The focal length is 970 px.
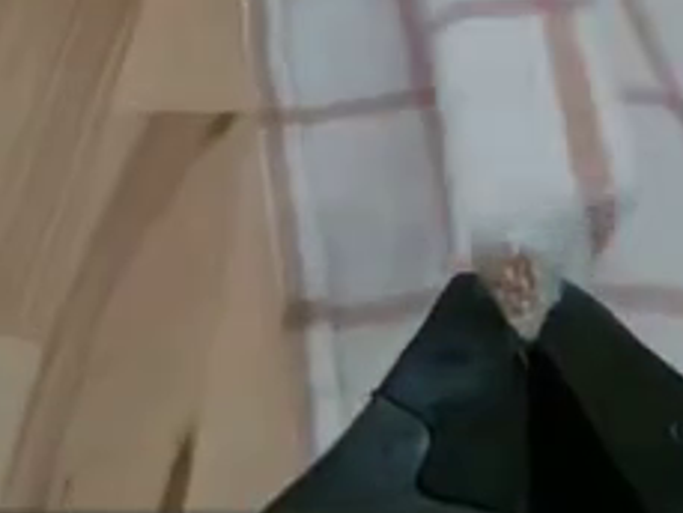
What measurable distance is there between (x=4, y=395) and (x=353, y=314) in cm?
8.9

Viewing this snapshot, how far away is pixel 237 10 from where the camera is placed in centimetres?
30.4

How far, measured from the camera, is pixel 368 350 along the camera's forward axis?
0.24m

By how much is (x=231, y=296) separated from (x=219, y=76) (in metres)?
0.07

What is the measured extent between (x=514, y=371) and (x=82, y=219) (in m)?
0.21

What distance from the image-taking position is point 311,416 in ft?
0.78

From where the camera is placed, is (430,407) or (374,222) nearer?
(430,407)

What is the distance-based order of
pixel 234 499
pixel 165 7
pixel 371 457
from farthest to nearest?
pixel 165 7, pixel 234 499, pixel 371 457

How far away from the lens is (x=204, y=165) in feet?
0.91

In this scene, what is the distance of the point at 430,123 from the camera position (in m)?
0.27

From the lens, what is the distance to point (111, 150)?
0.931 ft

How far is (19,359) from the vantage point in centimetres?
25.6

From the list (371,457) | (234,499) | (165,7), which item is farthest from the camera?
(165,7)

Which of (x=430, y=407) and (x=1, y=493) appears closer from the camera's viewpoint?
(x=430, y=407)

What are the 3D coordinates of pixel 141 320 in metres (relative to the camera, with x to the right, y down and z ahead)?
(-0.051, 0.016, 0.256)

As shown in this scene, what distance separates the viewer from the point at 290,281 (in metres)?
0.26

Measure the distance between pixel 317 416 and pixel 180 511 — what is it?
0.04 meters

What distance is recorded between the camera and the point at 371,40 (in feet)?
0.95

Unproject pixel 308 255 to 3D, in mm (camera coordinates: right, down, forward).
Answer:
(-8, -1, 259)

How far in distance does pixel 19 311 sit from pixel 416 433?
0.21 m

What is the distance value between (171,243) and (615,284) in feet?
0.39

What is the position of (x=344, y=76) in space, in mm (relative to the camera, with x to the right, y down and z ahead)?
(1, -54, 285)
